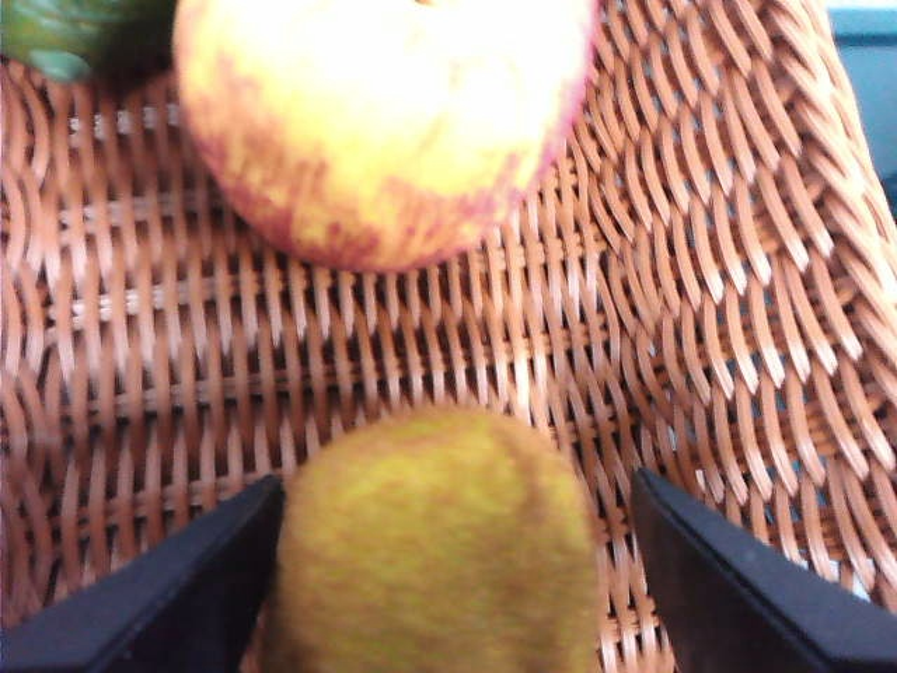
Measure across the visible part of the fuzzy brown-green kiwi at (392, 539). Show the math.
Real size ~ 4.9 cm
Edge pixels: (279, 539), (596, 539)
Apparent size = 596 - 279 = 317 px
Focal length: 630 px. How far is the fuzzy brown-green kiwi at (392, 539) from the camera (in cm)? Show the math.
Distance = focal length * real size / apparent size = 630 * 4.9 / 317 = 9.7 cm
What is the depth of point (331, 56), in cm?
8.9
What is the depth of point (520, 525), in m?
0.094
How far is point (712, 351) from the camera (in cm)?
13.8
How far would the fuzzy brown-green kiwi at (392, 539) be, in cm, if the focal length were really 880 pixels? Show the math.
Distance = focal length * real size / apparent size = 880 * 4.9 / 317 = 13.6 cm
